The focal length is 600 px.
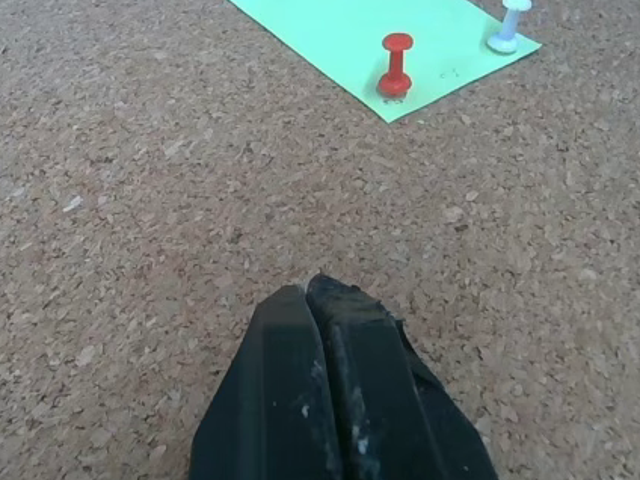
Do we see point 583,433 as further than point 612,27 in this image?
No

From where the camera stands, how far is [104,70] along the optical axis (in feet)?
0.486

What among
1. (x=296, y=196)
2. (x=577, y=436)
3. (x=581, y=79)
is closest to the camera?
(x=577, y=436)

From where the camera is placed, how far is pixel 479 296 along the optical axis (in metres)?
0.112

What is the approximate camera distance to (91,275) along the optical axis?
0.109 metres

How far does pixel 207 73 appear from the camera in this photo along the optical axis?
149 mm

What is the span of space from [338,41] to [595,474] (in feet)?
0.385

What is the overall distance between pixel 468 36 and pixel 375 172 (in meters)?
0.060

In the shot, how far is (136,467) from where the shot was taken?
8.8 cm

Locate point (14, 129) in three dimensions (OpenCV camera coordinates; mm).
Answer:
(-71, -26, 133)

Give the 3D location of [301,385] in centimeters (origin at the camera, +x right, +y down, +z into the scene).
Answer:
(-0.2, 1.6, 6.6)

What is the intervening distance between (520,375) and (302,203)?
5.2 cm

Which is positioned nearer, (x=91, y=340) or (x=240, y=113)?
(x=91, y=340)

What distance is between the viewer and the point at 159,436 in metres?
0.091

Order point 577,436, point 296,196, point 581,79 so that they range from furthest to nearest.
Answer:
1. point 581,79
2. point 296,196
3. point 577,436

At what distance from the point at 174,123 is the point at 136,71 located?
2.3 cm

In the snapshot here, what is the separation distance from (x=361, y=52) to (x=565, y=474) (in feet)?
0.362

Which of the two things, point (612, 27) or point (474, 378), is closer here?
point (474, 378)

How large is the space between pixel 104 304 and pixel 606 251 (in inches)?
3.78

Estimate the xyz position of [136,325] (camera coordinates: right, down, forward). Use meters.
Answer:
(-0.033, 0.015, 0.103)

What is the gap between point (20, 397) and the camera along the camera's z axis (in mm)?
94

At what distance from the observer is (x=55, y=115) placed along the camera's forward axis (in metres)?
0.137

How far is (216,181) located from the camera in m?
0.126
